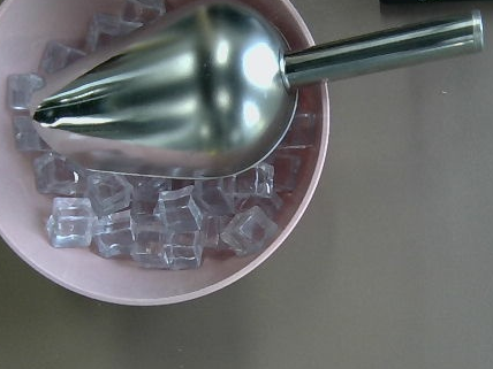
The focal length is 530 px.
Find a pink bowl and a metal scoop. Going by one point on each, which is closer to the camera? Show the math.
Pink bowl: pixel (54, 4), depth ≈ 30.7 cm
Metal scoop: pixel (192, 98), depth ≈ 27.1 cm
Depths: 27.1 < 30.7
Closer to the camera: metal scoop
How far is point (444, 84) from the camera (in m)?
0.37
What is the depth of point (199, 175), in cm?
29.7
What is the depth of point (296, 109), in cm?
30.6
